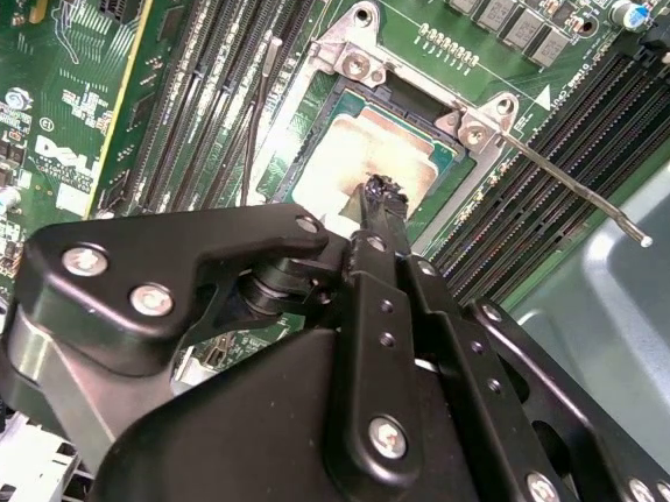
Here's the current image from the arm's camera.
the cpu located at <339, 154> distance from lens (centimetres): 15.9
closest to lens, the surface at <406, 449> or the thin locking lever located at <580, 189>: surface at <406, 449>
spatial distance the cpu located at <339, 154> to the thin locking lever located at <580, 189> (centimetres): 7.7
front-most of the surface at <649, 478>, the surface at <297, 2>: surface at <649, 478>
depth of the surface at <557, 82> (centimetres): 14.8
